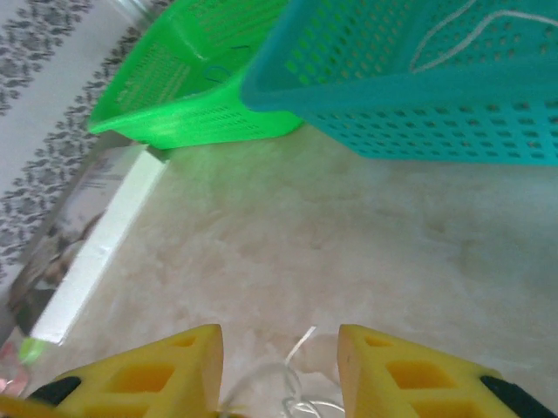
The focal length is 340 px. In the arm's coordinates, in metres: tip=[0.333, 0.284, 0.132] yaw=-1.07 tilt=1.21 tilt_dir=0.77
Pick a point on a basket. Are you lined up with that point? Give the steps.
Basket: pixel (334, 63)
Going straight down, the gripper lands at: (422, 405)
Offset right in the image ≈ 0.014 m (measured parallel to the ground, though from here the point appears left of the landing spot)
Offset up in the image ≈ 0.218 m
Image right, in the arm's axes = (cos(yaw), sin(yaw)) = (cos(-1.07), sin(-1.07)) = (0.480, -0.877)
Image up, in the arm's axes = (-sin(yaw), cos(yaw)) = (0.877, 0.480)
Move = offset right × image right + offset up × image up = 0.014 × (0.480, -0.877) + 0.218 × (0.877, 0.480) = (0.198, 0.092) m
Target = tip + move = (0.333, 0.284) + (0.198, 0.092) = (0.531, 0.376) m
Length of the move = √(0.198² + 0.092²) = 0.218 m
Lined up (within 0.02 m)? 0.218 ≥ 0.02, so no
